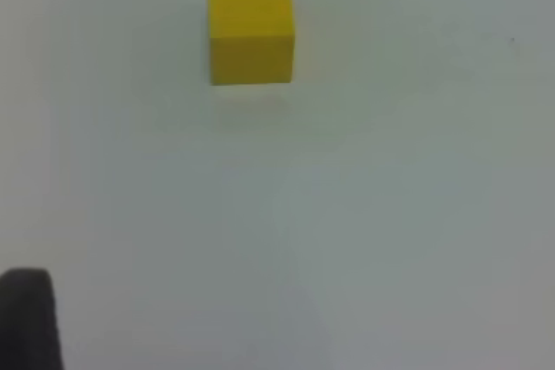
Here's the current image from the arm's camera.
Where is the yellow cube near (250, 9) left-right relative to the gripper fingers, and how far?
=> 33 millimeters to the left
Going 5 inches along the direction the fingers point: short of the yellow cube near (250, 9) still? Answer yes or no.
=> Yes
